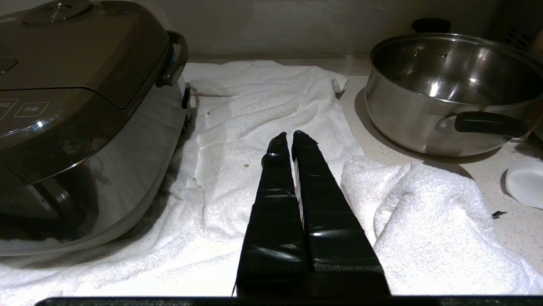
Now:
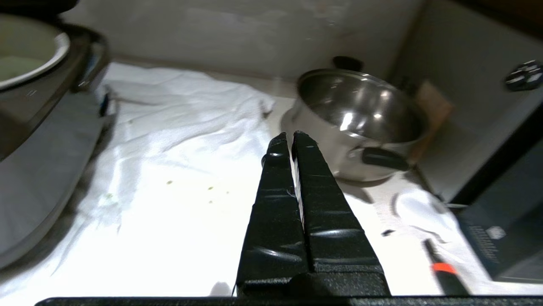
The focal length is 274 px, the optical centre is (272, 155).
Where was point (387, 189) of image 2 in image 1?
[494, 165]
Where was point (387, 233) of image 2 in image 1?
[495, 215]
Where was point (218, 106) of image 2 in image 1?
[288, 90]
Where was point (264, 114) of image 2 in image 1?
[336, 94]
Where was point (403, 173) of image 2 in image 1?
[514, 145]
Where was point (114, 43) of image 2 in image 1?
[191, 45]
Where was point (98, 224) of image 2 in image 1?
[185, 204]
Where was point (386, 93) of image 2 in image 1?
[483, 52]
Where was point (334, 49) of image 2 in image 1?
[413, 14]
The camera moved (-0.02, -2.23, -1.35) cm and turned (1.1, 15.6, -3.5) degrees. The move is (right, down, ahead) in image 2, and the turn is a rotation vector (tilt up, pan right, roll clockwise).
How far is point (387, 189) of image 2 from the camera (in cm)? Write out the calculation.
Match in image 1: (494, 165)
Lens distortion: small
With the camera's turn undone = (494, 165) rotated by (-1.1, -15.6, 3.5) degrees = (390, 178)
Disparity in y = 178 - 189 = -11 px
Pixels from centre = 178 - 155 = 23 px
Depth = (focal length * move down - pixels from centre * move ahead) / disparity = (274 * (-2.23) - 23 * (-1.35)) / (-11) = (-611.02 - (-31.05)) / (-11) = -579.97 / (-11) = 52.7 cm
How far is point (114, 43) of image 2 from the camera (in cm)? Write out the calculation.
Match in image 1: (191, 45)
Lens distortion: small
With the camera's turn undone = (191, 45) rotated by (-1.1, -15.6, 3.5) degrees = (110, 30)
Disparity in y = 30 - 43 = -13 px
Pixels from centre = 30 - 155 = -125 px
Depth = (focal length * move down - pixels from centre * move ahead) / disparity = (274 * (-2.23) - (-125) * (-1.35)) / (-13) = (-611.02 - 168.75) / (-13) = -779.77 / (-13) = 60.0 cm
